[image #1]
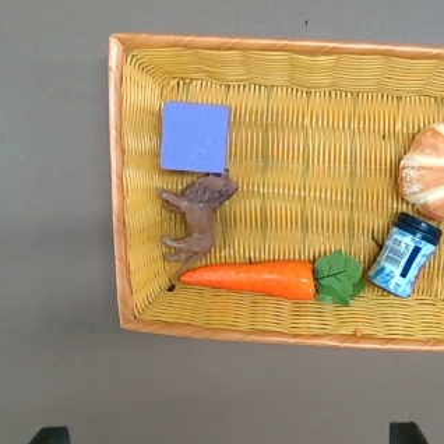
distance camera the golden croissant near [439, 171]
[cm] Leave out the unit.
51.4
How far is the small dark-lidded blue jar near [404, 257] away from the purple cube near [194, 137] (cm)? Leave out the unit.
23.2
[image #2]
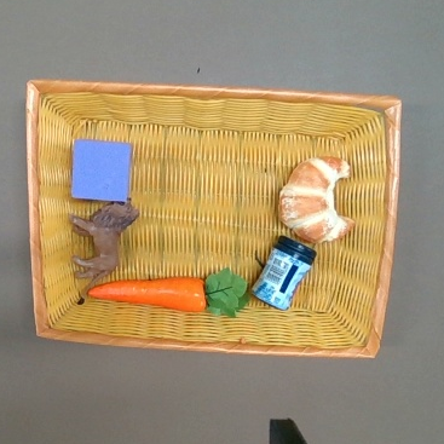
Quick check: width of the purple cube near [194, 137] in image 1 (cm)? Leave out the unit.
6.1
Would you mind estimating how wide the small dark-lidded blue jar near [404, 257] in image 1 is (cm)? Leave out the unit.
4.2
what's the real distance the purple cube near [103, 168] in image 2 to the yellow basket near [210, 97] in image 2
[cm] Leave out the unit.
13.3
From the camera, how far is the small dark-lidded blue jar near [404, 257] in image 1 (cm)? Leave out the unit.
53.0
